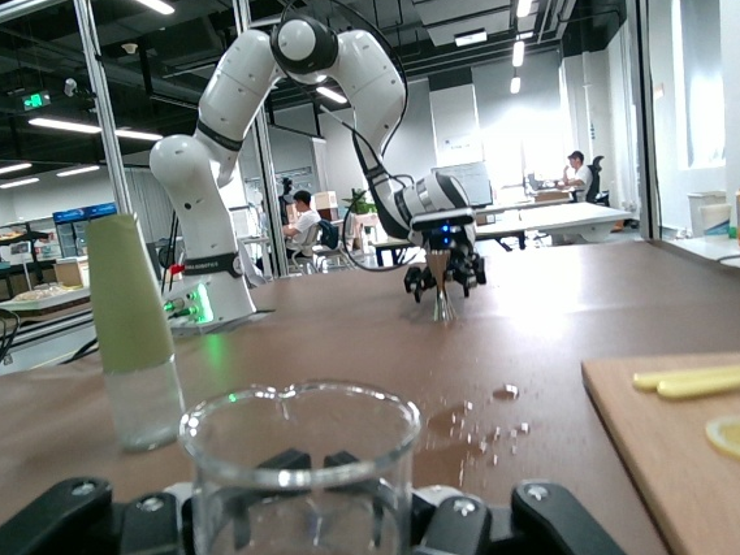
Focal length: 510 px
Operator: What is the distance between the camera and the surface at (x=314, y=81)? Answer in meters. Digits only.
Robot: 0.983
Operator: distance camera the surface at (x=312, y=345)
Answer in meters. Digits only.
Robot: 0.811
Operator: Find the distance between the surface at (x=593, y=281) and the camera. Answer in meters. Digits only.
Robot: 0.999
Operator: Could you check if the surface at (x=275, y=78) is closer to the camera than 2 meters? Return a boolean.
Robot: True
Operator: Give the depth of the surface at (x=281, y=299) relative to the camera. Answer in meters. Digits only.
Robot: 1.291
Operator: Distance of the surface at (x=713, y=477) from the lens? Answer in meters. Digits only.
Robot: 0.310
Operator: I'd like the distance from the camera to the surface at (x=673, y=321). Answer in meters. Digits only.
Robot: 0.680
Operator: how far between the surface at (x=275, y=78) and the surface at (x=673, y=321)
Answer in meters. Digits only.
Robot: 0.824
